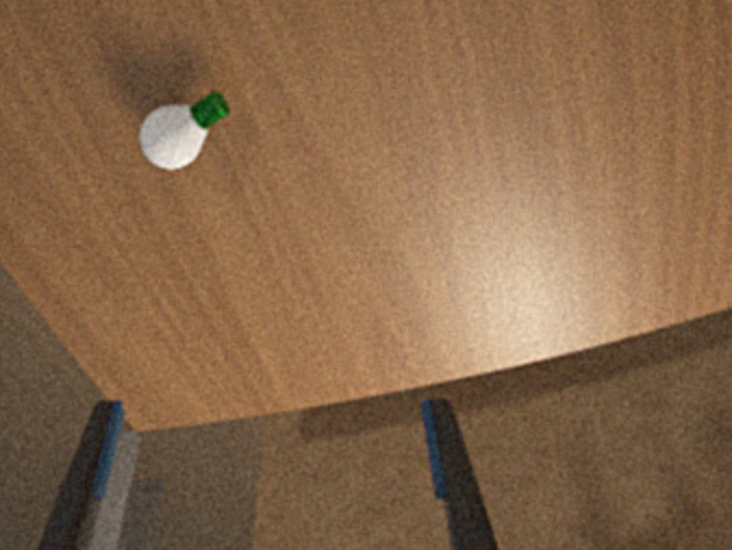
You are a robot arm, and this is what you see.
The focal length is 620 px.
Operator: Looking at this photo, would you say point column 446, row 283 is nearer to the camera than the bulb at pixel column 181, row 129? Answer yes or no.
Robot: No
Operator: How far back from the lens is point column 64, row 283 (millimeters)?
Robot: 357
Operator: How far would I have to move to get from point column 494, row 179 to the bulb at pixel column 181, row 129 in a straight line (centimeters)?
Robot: 16
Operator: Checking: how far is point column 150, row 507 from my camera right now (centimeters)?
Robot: 202
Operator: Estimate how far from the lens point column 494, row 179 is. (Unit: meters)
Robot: 0.32
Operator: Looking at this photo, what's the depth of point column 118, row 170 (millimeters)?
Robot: 306
